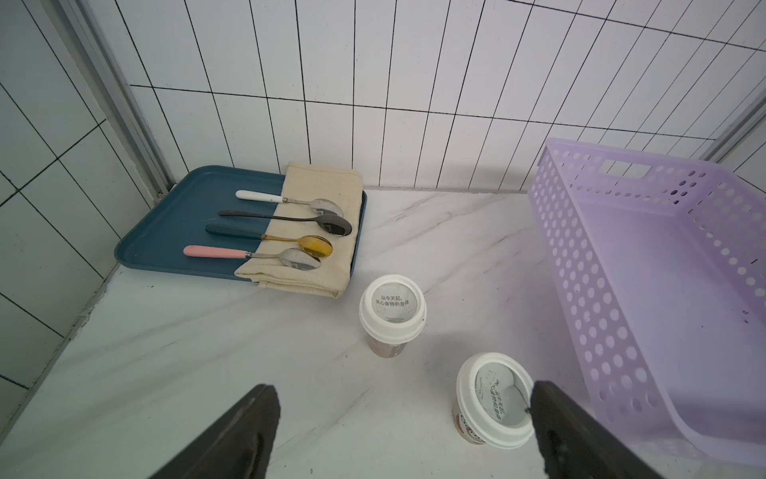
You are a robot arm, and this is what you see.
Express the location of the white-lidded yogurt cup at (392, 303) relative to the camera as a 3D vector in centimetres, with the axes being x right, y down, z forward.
-0.2, 6.4, 28.8

